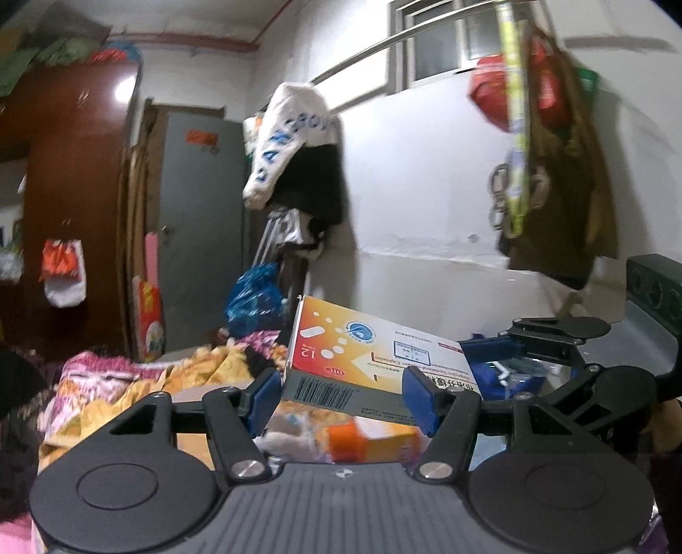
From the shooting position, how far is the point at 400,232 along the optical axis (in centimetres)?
117.9

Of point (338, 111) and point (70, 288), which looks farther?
point (70, 288)

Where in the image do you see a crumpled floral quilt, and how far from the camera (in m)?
(127, 383), 0.935 m

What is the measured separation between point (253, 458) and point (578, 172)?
2.381ft

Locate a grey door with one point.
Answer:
[200, 222]

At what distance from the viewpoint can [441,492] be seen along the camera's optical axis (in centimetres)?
5.0

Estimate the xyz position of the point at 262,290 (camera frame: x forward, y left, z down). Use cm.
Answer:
(165.3, 41.6, -6.2)

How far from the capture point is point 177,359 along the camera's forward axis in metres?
2.23

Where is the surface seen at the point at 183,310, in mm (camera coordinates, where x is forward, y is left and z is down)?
(2441, 1324, 62)

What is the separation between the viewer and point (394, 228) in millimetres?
1199

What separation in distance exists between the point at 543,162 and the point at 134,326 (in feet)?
8.58

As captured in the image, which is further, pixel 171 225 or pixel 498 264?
pixel 171 225

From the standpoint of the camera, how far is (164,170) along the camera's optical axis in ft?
6.92

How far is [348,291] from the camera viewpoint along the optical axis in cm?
146.8

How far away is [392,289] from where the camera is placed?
4.059 ft

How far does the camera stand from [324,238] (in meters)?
1.57

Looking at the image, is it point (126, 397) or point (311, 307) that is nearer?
point (311, 307)

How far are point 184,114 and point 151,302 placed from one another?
158.2 cm

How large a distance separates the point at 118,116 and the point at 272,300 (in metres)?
1.79
